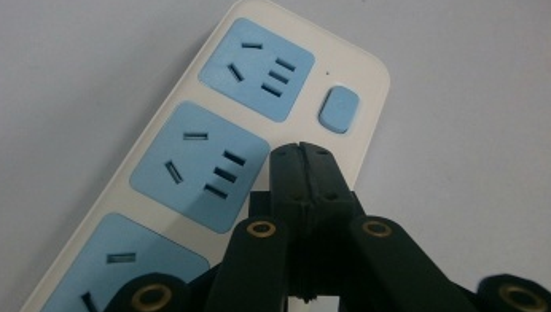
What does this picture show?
It shows a black gripper in front of a white and blue power strip on a plain light surface.
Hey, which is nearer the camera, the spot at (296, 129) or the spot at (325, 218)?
spot at (325, 218)
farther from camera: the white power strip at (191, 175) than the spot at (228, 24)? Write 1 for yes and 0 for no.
0
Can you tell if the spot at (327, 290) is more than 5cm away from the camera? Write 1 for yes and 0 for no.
1
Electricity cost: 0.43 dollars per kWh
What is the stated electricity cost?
The stated electricity cost is 0.43 dollars per kWh.
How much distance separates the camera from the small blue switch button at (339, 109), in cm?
12.6
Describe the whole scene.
A cream-white power strip with blue socket panels and a blue button lies at an angle on a plain pale grey surface. A black gripper with brass-coloured rings at its joints reaches in from the bottom of the picture, with its fingers closed together over the strip.
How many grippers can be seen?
There is one gripper.
